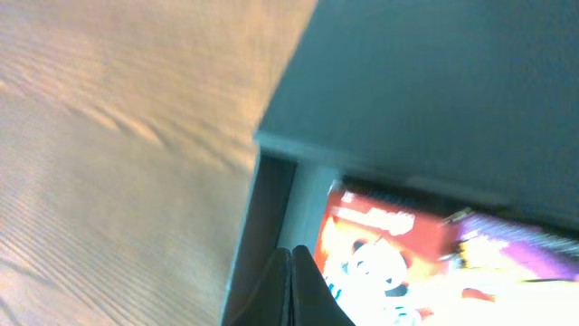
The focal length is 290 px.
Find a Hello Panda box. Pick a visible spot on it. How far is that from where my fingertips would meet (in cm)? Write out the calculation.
Where the fingertips would meet: at (286, 269), depth ≈ 9.5 cm
Hello Panda box: at (384, 241), depth ≈ 16.8 cm
Ahead = object depth − fingertip depth = 16.8 − 9.5 = 7.3 cm
Right of the fingertips ≈ 5.6 cm
Down from the fingertips ≈ 1.1 cm
Distance = √(ahead² + right² + down²) = √(7.3² + 5.6² + 1.1²) = 9.3 cm
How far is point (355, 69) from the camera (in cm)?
16.7
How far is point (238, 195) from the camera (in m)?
0.250
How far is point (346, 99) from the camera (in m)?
0.158
